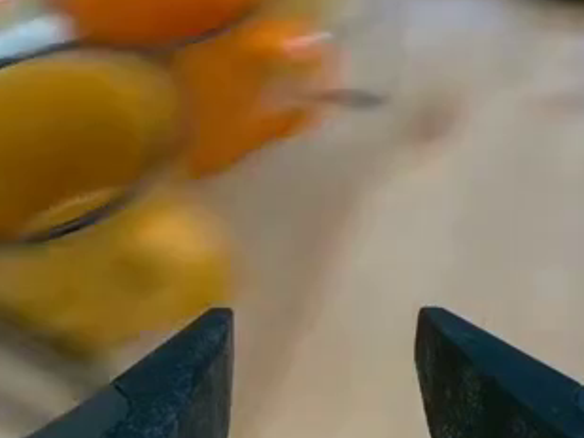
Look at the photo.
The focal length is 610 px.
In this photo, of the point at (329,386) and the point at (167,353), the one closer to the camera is the point at (167,353).
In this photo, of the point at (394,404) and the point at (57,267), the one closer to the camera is the point at (57,267).
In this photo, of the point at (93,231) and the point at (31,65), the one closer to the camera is the point at (93,231).
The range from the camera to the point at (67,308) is 250 mm.
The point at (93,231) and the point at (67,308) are 58 mm apart.
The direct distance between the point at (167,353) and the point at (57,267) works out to 156 mm.
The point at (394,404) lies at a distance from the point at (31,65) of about 300 mm.
